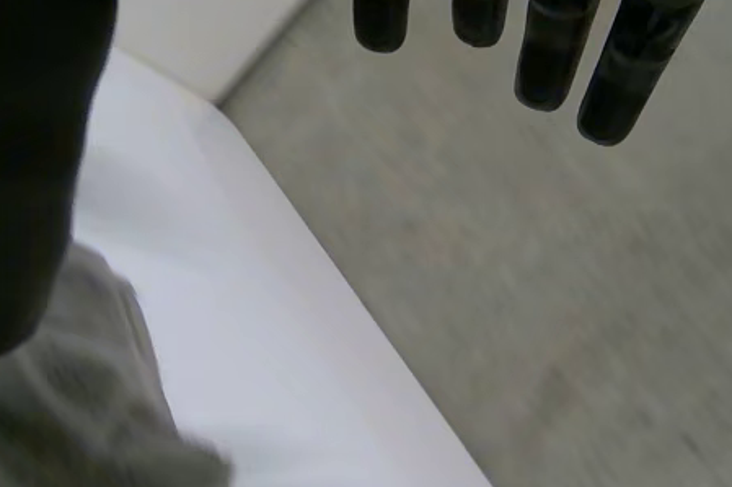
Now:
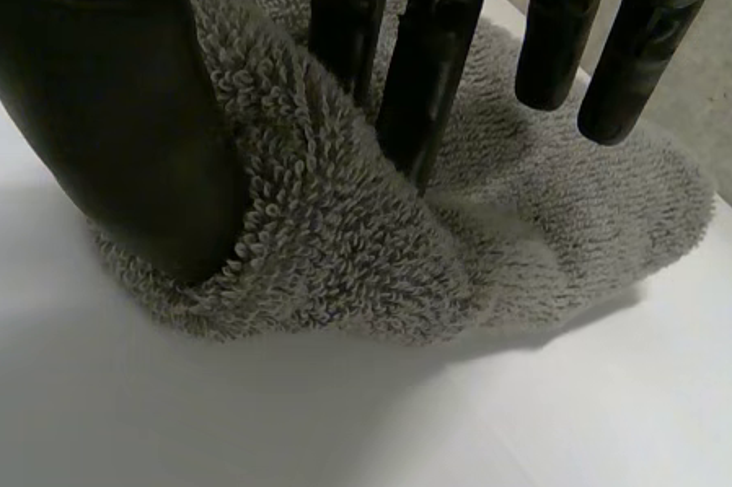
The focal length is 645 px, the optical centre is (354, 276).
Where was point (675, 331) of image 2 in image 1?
out of view
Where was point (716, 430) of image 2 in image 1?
out of view
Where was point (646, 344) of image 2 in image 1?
out of view
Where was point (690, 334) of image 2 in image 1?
out of view
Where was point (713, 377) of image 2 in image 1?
out of view
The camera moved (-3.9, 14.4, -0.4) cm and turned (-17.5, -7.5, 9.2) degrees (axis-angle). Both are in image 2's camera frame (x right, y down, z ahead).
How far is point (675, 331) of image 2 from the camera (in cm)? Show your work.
Match in image 1: out of view, so can't triangulate
Depth: about 38.4 cm
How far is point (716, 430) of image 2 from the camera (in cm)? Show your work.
Match in image 1: out of view, so can't triangulate
Depth: about 34.5 cm
